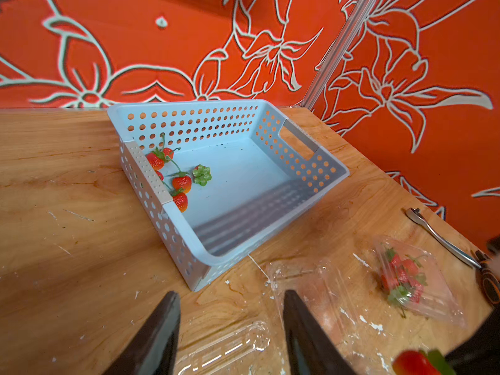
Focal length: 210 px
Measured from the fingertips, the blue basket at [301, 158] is 32.3cm away.
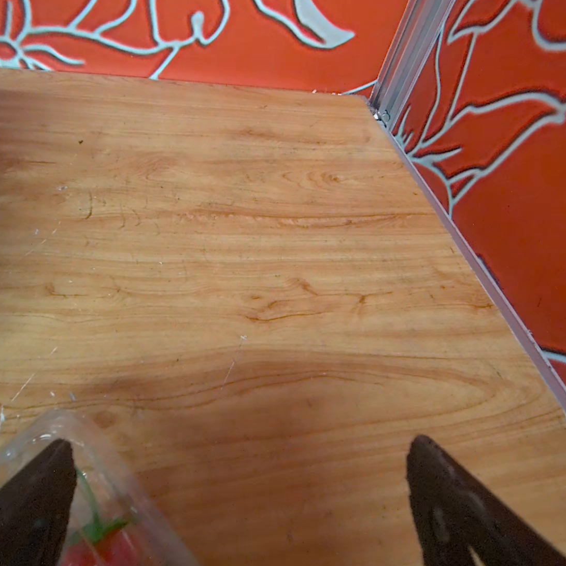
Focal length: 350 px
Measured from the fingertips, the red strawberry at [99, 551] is 9.3cm away.
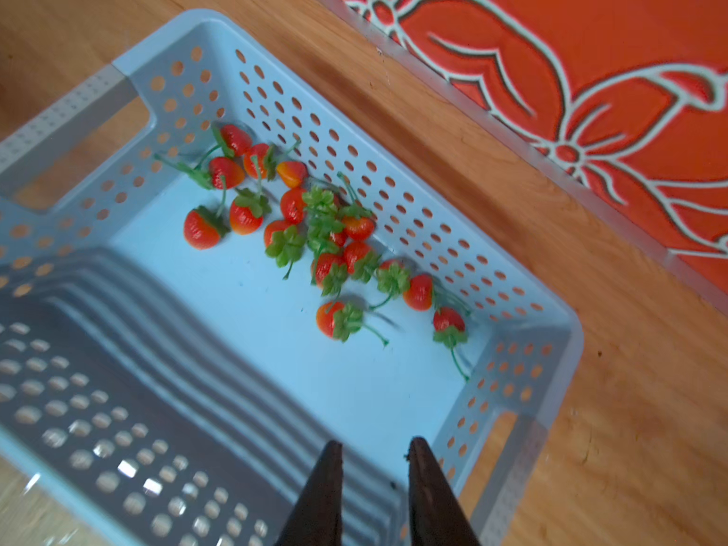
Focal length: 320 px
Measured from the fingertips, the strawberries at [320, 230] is 16.9cm away.
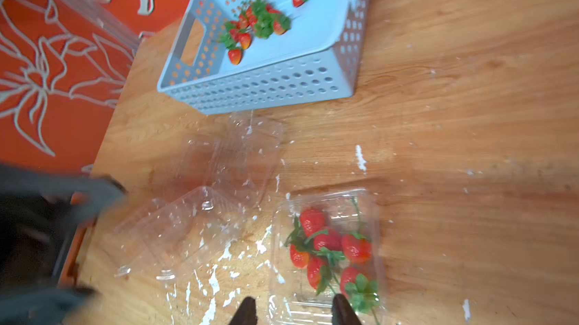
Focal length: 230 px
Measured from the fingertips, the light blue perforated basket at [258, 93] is 24.9cm away.
